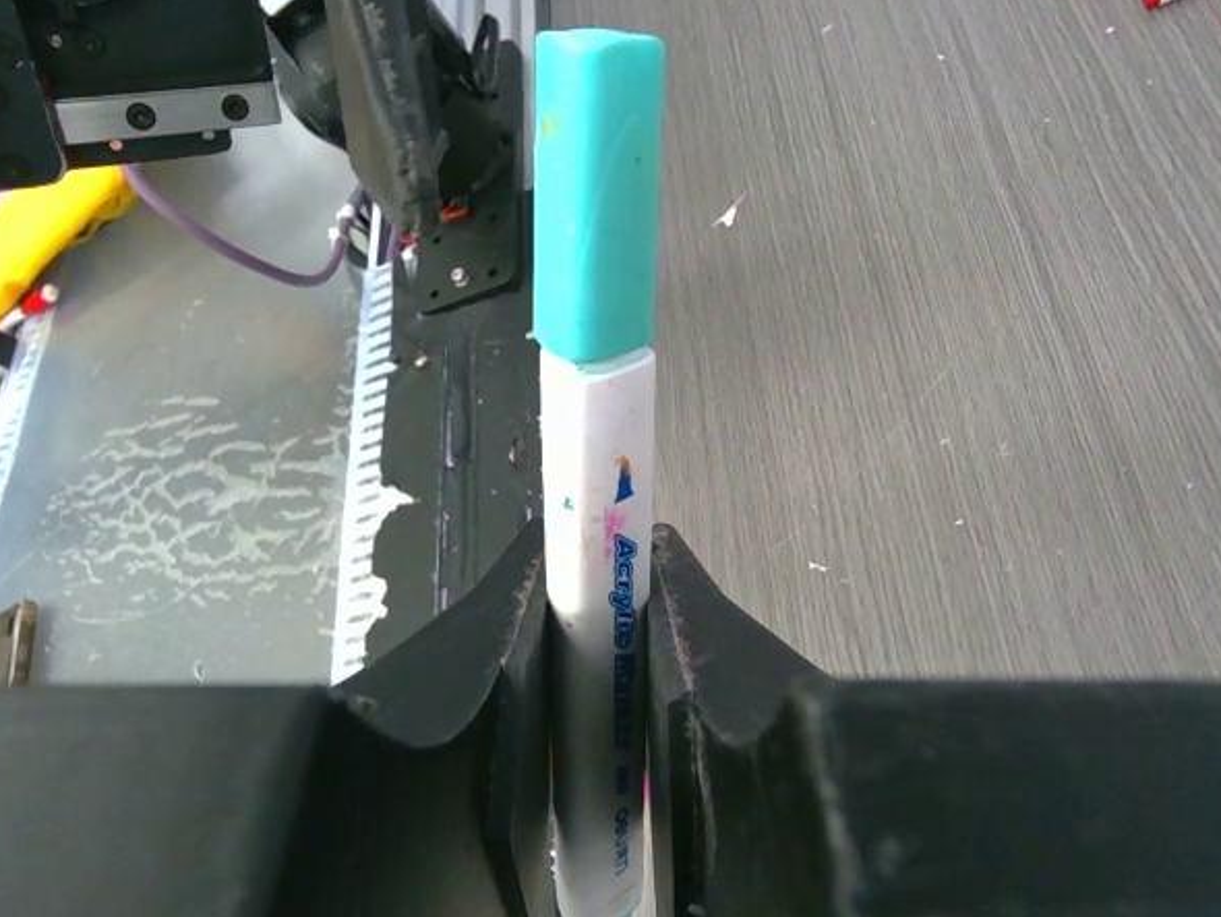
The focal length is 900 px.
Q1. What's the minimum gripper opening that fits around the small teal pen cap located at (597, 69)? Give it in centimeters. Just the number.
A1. 1.2

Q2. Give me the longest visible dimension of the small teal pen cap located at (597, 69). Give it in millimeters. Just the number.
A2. 30

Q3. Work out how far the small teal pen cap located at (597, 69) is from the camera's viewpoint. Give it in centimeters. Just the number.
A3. 7.7

